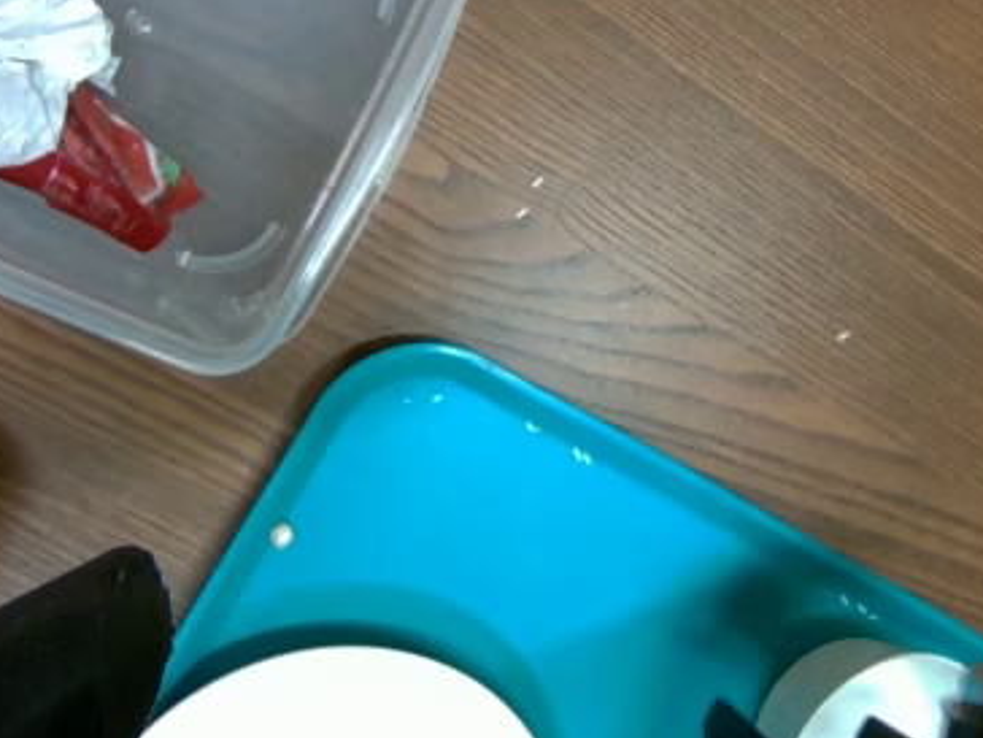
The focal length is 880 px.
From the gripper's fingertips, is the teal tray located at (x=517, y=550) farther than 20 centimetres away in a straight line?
yes
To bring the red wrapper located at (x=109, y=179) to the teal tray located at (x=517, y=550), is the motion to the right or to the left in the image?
right
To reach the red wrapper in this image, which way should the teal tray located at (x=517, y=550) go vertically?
up
